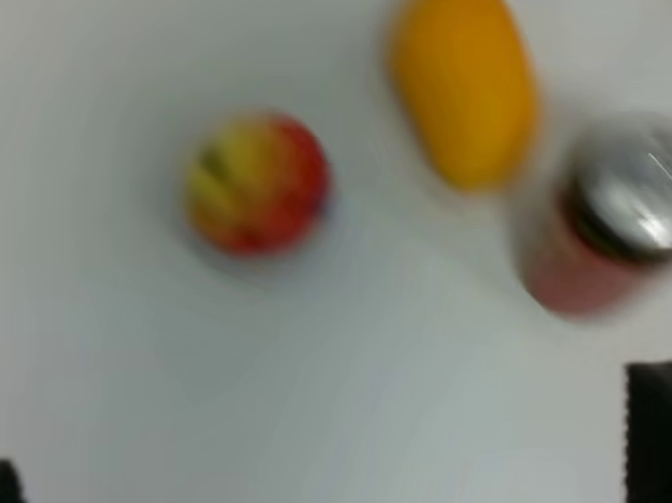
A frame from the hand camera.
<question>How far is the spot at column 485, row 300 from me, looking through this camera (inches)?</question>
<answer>around 18.0 inches</answer>
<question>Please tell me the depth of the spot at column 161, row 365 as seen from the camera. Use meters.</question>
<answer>around 0.439 meters</answer>
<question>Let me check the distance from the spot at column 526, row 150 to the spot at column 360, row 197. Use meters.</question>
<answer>around 0.083 meters</answer>
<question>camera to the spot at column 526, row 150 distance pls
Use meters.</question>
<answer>around 0.443 meters</answer>
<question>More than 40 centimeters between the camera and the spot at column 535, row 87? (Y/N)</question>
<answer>Y</answer>
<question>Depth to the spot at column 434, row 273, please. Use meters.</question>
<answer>around 0.460 meters</answer>
